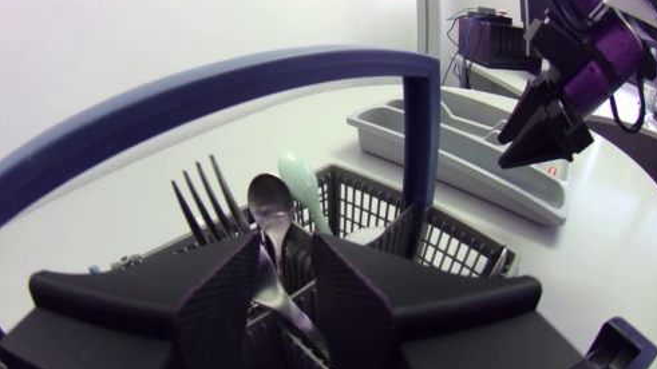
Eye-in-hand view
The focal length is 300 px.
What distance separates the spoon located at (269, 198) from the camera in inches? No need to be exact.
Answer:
7 inches
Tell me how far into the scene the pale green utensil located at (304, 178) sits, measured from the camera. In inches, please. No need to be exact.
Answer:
8 inches
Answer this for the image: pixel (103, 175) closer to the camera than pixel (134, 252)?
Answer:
no
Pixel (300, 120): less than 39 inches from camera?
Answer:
yes
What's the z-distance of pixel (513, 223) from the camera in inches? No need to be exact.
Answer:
13 inches
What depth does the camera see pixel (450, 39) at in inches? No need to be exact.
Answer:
51 inches
